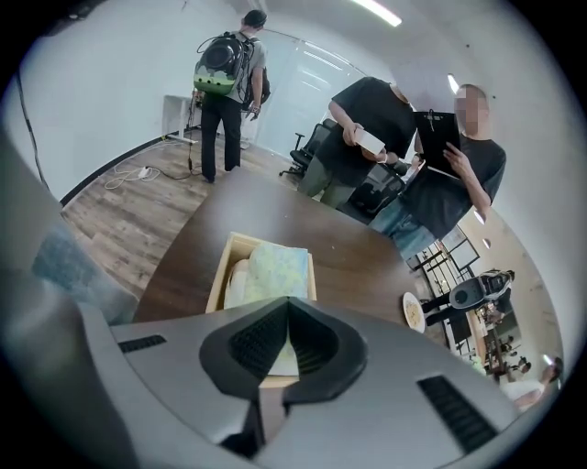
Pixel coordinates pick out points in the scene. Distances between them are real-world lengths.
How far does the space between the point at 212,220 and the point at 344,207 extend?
1392 mm

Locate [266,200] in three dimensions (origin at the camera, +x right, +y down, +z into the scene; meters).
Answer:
(-0.073, -0.090, 0.384)

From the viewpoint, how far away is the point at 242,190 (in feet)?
1.201

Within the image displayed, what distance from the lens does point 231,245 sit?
0.554 feet

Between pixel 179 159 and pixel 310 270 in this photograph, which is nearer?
pixel 310 270

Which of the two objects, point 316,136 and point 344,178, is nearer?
point 344,178

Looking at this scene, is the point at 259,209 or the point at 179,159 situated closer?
the point at 259,209

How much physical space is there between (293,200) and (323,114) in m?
3.041

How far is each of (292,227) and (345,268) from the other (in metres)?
0.176

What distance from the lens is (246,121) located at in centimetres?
242.3

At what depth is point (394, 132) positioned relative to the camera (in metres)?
0.595

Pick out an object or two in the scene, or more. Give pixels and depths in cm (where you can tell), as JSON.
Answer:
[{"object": "top tissue", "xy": [275, 267]}, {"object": "holder", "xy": [220, 274], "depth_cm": 13.8}]

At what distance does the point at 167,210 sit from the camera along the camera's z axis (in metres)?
0.998

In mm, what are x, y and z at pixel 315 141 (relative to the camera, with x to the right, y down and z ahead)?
(394, -1571, 2145)

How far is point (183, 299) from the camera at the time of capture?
158 mm

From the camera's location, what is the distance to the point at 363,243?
0.466 m

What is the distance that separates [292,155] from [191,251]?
7.287 feet

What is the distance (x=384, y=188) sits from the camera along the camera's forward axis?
55.68 inches
